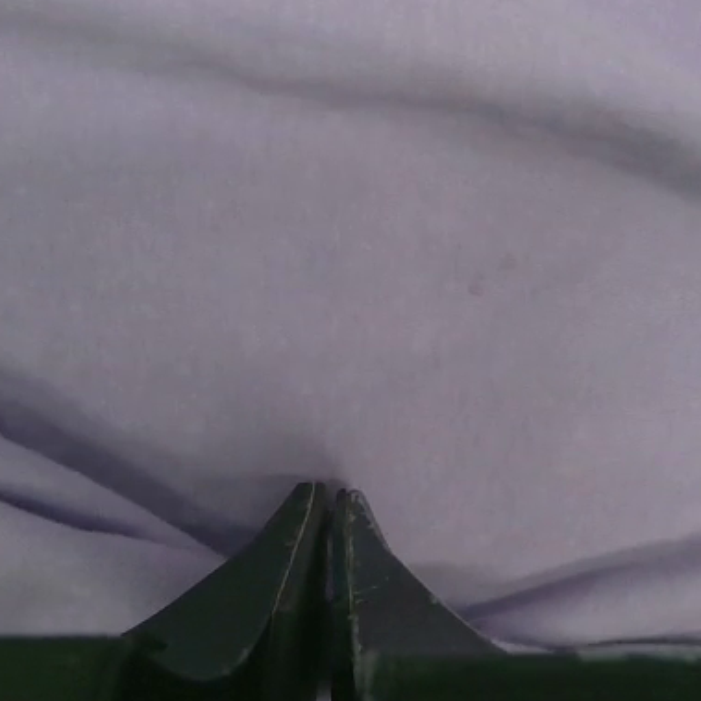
The cloth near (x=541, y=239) lies ahead of the gripper tips, along the gripper axis, by 39 mm.
The left/right displacement of the cloth relative to the tool tip is 43 mm right.
